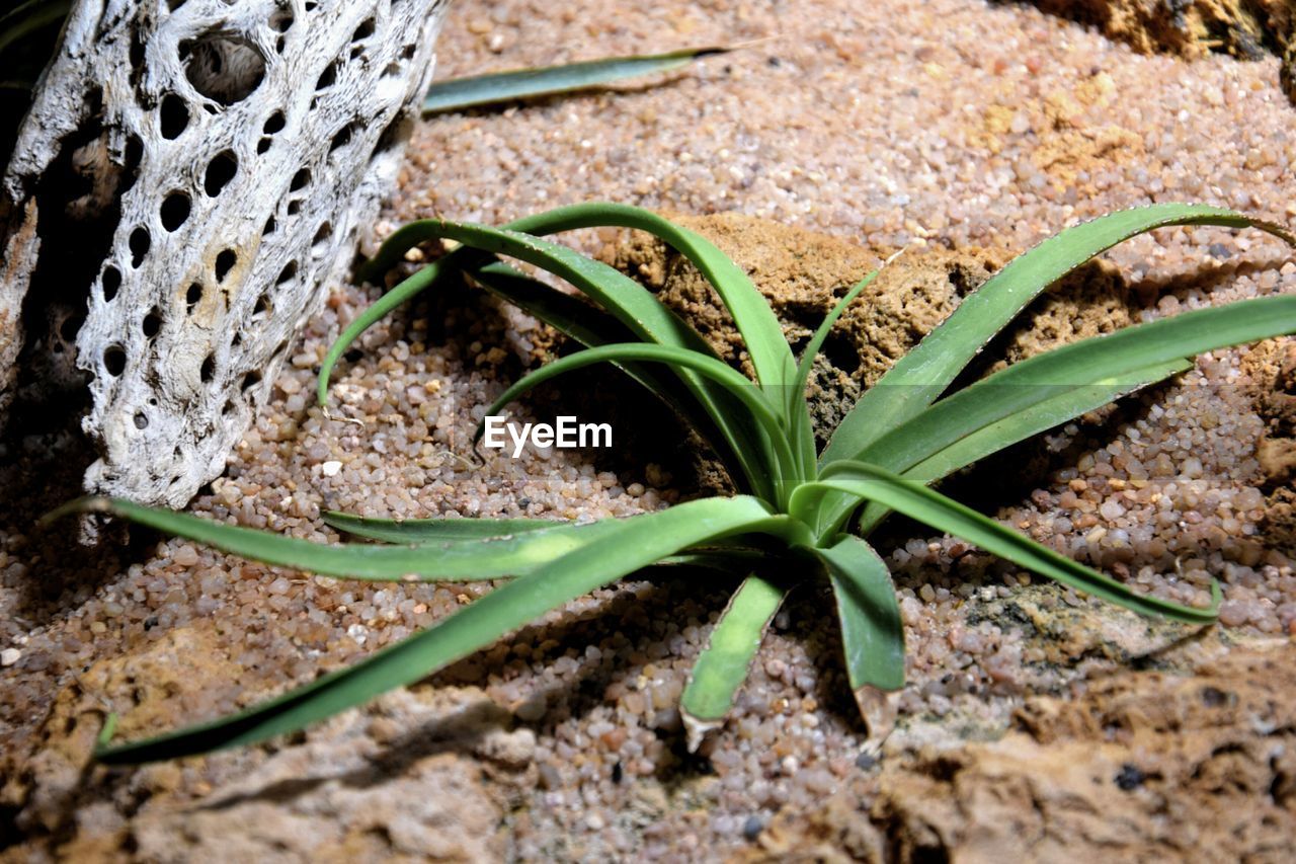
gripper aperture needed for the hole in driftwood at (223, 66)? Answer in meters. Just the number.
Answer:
0.021
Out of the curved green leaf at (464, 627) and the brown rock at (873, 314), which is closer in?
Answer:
curved green leaf
